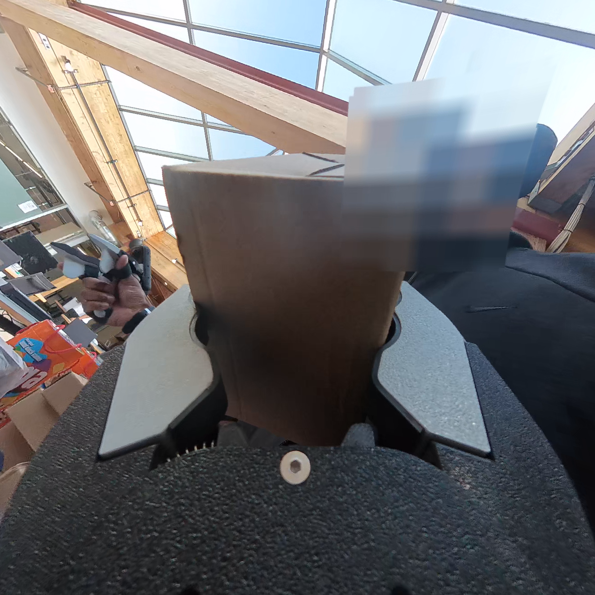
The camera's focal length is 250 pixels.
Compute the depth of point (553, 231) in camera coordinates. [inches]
Looks like 55.0 in.

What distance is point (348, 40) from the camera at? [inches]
About 155.5 in from the camera.

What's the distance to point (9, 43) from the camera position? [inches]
I'd say 181.1 in.

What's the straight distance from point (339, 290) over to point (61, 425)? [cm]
My estimate is 8.3 cm.

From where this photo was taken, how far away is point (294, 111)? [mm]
2100 mm from the camera.

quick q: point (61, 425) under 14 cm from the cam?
yes

